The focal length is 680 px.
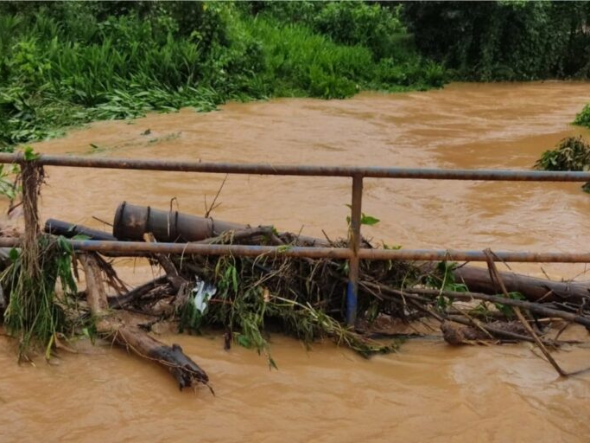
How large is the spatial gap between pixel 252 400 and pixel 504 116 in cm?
1123

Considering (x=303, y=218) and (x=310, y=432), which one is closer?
(x=310, y=432)

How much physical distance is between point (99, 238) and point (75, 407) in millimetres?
962

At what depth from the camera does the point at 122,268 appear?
4812 millimetres

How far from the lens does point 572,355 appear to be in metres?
3.45

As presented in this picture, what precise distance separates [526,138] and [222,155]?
4.94 m

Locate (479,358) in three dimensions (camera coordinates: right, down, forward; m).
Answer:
(0.91, 0.68, 3.36)

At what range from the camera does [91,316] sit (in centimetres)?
335

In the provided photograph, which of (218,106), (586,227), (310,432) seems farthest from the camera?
(218,106)

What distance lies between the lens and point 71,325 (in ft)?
10.9

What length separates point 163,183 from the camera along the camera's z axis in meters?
7.48

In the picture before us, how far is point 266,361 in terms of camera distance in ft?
10.6

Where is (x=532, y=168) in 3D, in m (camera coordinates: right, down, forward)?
(3.08, -0.69, 8.80)

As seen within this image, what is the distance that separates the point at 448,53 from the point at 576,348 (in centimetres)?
1644

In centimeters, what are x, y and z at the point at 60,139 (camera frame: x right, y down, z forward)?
(-320, -111, 928)

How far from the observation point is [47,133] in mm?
9410

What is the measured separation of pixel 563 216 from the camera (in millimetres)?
6828

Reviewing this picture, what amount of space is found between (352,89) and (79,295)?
37.8 ft

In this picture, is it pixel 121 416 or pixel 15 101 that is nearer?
pixel 121 416

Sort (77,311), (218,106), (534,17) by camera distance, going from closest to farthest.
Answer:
(77,311) → (218,106) → (534,17)

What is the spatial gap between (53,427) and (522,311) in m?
2.33

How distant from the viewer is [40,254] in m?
3.25

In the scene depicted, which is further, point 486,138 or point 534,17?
point 534,17
